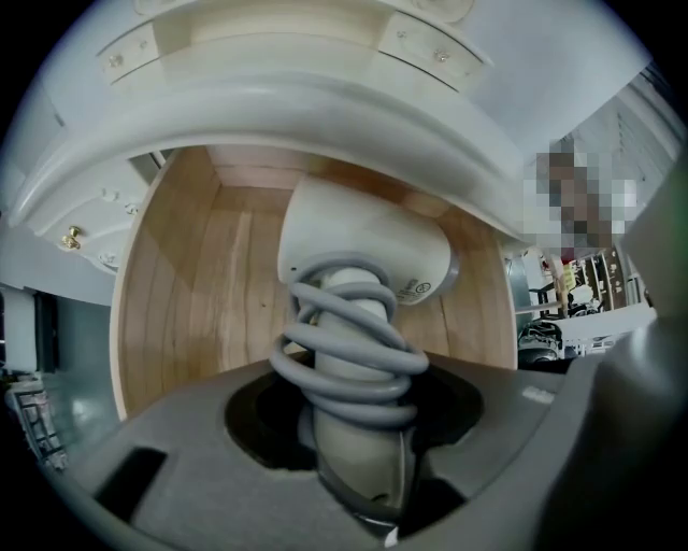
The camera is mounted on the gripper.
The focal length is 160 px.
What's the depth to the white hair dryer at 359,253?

10 centimetres

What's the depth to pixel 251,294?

13 centimetres

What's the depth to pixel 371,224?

10 centimetres

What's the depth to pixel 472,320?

16 centimetres

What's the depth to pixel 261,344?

13 centimetres

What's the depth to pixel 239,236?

14 centimetres

